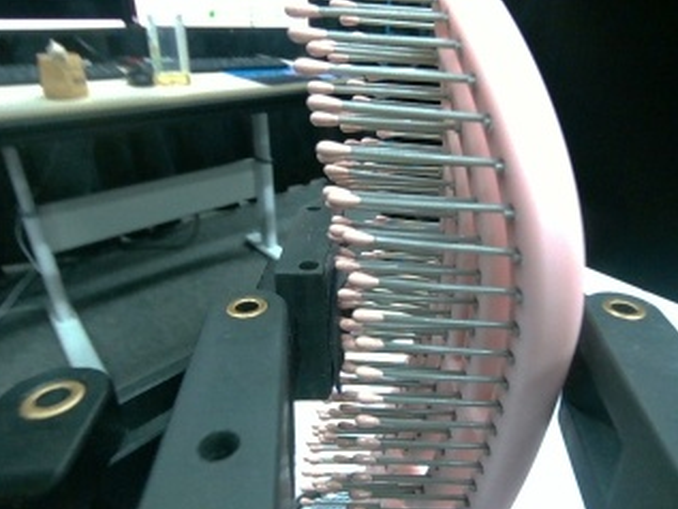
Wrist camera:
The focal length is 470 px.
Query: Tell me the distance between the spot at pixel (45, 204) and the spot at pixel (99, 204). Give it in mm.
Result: 137 millimetres
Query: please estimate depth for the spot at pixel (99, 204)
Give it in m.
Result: 1.503 metres
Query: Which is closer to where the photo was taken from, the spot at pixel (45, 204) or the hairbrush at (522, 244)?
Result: the hairbrush at (522, 244)
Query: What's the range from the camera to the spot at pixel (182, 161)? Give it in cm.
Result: 190.2 centimetres
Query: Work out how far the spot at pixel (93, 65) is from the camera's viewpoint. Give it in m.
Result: 1.283 metres
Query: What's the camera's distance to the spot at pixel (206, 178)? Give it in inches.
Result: 66.7 inches
